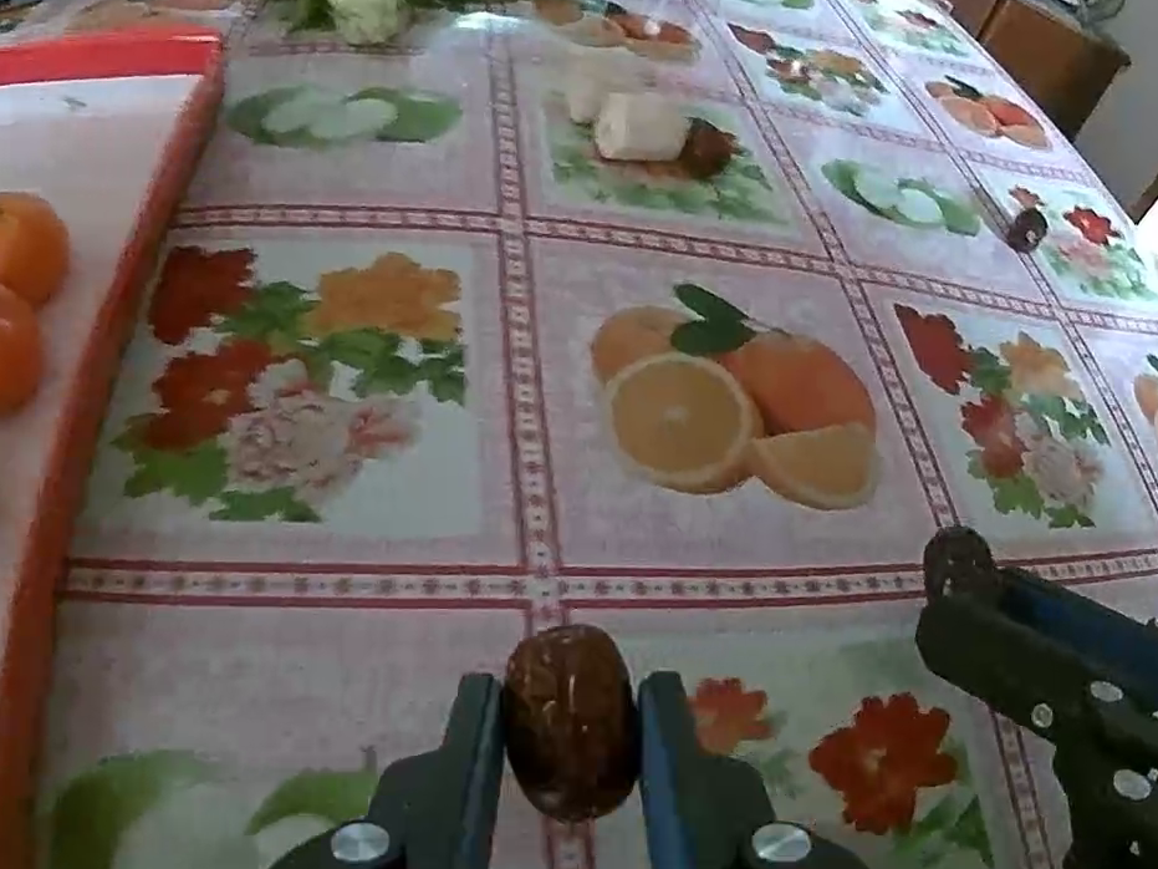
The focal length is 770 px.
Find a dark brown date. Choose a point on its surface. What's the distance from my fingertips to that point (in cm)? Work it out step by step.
Where the fingertips would meet: at (565, 697), depth ~ 13.1 cm
Dark brown date: at (566, 694), depth ~ 11.3 cm
Ahead = object depth - fingertip depth = 11.3 - 13.1 = -1.8 cm
Right of the fingertips ~ 0.0 cm
Down from the fingertips ~ -0.5 cm
Total distance = sqrt(ahead**2 + right**2 + down**2) = sqrt((-1.8)**2 + 0.0**2 + (-0.5)**2) = 1.9 cm
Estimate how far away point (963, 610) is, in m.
0.145
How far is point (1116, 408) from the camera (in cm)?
25.5
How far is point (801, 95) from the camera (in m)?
0.341
